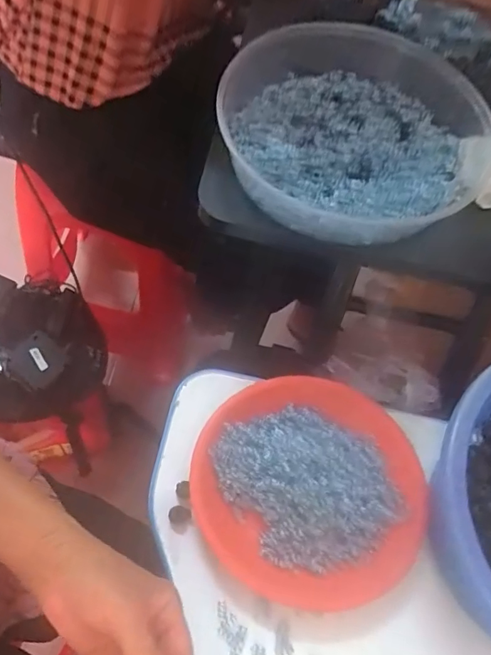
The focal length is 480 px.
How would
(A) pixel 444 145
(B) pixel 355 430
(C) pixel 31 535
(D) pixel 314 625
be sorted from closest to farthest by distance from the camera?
(C) pixel 31 535
(D) pixel 314 625
(B) pixel 355 430
(A) pixel 444 145

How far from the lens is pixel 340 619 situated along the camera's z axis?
1.169 ft

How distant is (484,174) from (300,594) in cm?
38.0

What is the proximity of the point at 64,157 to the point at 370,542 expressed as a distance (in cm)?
64.0

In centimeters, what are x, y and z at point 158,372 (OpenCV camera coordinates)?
(-20.2, 11.3, 107.9)

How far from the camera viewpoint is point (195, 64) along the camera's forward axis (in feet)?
2.266

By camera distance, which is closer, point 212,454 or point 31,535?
point 31,535

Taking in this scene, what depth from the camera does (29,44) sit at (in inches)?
24.21

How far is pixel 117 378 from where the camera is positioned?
1079mm

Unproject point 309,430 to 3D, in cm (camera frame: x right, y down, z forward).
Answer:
(5.4, 9.4, 42.0)

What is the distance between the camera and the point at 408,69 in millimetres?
529

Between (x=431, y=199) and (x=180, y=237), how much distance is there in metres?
0.381

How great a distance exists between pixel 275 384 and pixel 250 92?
26.8 cm

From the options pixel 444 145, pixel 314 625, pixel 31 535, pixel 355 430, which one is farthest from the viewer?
pixel 444 145

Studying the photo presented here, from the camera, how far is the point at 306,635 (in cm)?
34.5

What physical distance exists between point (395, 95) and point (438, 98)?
38mm

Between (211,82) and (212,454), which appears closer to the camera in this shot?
(212,454)

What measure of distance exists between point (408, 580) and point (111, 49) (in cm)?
63.9

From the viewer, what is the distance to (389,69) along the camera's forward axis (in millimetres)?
530

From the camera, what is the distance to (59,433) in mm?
793

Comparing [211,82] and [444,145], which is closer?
[444,145]

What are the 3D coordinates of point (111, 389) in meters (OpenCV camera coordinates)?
(-0.314, 0.154, 1.081)

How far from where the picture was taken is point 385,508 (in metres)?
0.400
